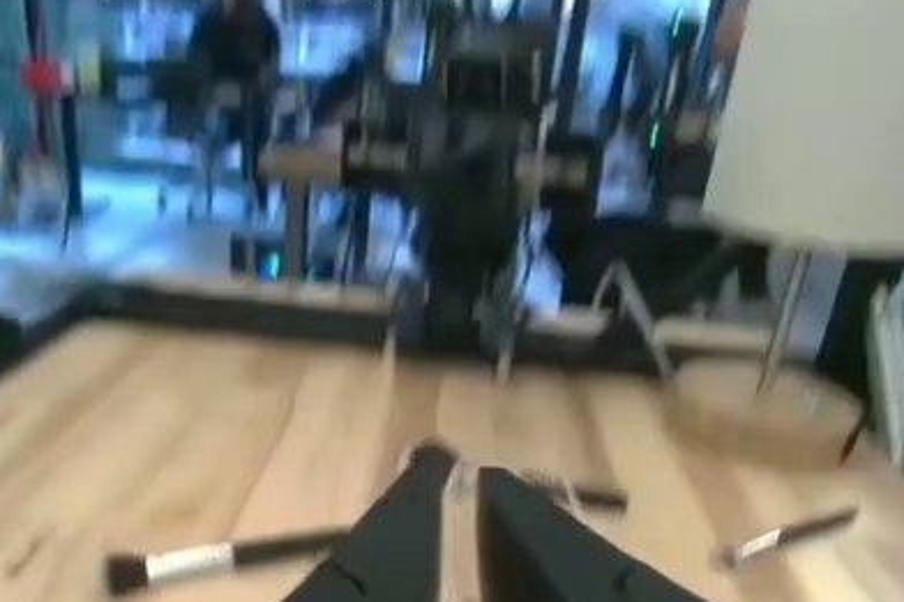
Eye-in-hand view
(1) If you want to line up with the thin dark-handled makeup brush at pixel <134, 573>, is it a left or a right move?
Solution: Left.
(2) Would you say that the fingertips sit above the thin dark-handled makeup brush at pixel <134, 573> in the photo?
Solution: Yes.
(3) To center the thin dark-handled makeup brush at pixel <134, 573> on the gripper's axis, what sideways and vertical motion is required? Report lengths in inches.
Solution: Left by 5.8 in, down by 7.0 in.
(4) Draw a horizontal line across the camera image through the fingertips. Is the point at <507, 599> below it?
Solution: Yes.
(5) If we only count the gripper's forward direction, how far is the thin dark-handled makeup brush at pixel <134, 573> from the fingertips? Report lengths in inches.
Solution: Approximately 9.4 in.
